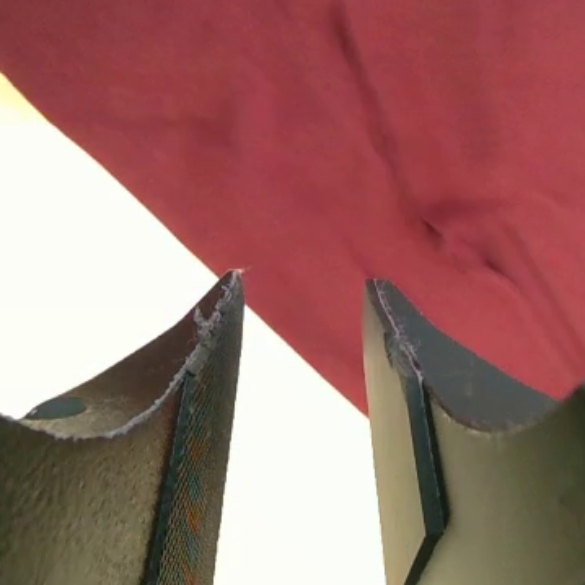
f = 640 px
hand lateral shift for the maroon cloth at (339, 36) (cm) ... right 1.2
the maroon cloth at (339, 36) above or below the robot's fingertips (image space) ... above
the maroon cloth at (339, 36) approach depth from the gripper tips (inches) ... 5.7
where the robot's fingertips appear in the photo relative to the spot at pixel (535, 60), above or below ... below
